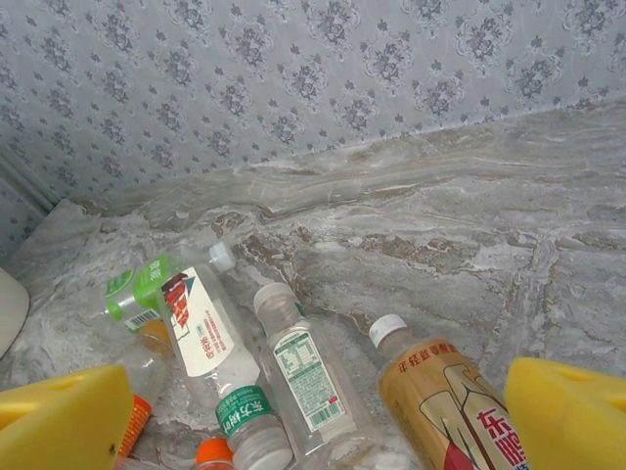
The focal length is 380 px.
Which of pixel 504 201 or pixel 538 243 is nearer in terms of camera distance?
pixel 538 243

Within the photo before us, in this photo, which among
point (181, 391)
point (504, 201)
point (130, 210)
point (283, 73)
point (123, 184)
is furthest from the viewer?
point (123, 184)

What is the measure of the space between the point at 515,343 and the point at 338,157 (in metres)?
0.347

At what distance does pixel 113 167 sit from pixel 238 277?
418 mm

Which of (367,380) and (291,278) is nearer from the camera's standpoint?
(367,380)

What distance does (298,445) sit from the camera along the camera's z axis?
9.73 inches

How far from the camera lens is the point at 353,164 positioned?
1.750 ft

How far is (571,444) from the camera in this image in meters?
0.071

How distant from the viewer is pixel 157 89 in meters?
0.573

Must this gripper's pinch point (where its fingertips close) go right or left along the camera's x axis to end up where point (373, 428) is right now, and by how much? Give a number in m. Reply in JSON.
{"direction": "right", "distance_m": 0.039}

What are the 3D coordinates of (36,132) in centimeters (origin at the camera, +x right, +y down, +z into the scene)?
(-49.1, -18.2, 66.8)

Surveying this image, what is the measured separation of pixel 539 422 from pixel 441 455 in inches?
6.08

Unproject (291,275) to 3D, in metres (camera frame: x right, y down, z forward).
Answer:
(-0.025, 0.045, 0.425)

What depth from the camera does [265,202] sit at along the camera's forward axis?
53.6 cm

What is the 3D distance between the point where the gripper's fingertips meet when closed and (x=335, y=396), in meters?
0.180

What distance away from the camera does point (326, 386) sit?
263 mm

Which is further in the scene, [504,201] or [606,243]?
[504,201]

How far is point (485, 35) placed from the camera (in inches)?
18.03

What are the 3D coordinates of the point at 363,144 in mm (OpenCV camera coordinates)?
(72, -134, 561)

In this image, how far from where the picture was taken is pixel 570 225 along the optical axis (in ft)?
1.177

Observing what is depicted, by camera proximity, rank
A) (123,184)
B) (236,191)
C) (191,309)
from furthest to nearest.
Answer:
(123,184)
(236,191)
(191,309)

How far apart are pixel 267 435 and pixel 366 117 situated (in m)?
0.440

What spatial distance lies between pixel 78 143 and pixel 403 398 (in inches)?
27.34

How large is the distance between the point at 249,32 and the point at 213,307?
36.3 centimetres

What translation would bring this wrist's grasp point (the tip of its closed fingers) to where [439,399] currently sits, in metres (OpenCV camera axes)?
(0.075, 0.063, 0.136)

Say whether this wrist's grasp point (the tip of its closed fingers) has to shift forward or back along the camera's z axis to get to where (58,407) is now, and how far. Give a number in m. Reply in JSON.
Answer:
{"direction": "back", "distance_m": 0.023}

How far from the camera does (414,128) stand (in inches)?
21.99
